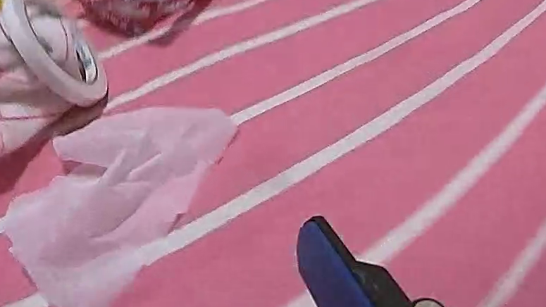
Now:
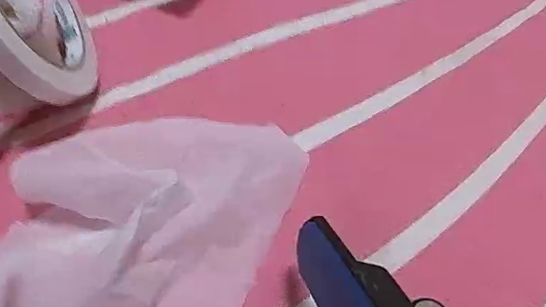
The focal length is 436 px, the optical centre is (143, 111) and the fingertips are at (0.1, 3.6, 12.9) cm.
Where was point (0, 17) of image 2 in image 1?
[43, 51]
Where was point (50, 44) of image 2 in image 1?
[74, 68]
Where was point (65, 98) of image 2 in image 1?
[87, 102]
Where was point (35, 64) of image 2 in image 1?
[67, 80]
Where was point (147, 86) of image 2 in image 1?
[139, 93]
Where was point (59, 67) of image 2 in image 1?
[82, 82]
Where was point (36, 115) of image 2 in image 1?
[68, 114]
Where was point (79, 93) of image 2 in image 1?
[96, 98]
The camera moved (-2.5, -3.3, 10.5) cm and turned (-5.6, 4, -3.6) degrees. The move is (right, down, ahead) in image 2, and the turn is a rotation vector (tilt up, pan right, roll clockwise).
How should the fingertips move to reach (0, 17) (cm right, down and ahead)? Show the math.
Same point in image 1: (43, 51)
Lens distortion: too large to triangulate
Depth by eye ≈ 15.7 cm
Right of the camera ≈ -5.4 cm
Down from the camera ≈ -3.6 cm
Offset = (right, down, depth) - fingertips = (-5.4, -3.6, 15.7) - (0.1, 3.6, 12.9) = (-5.5, -7.2, 2.8) cm
Would the fingertips close on that exact spot? no
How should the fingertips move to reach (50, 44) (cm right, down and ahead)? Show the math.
Same point in image 1: (74, 68)
Lens distortion: too large to triangulate
Depth by eye ≈ 18.3 cm
Right of the camera = (x - centre x) * depth / focal length = (50 - 143) * 18.3 / 436 = -3.9 cm
Down from the camera = (y - centre y) * depth / focal length = (44 - 111) * 18.3 / 436 = -2.8 cm
Offset = (right, down, depth) - fingertips = (-3.9, -2.8, 18.3) - (0.1, 3.6, 12.9) = (-4.0, -6.4, 5.4) cm
Would the fingertips close on that exact spot? no
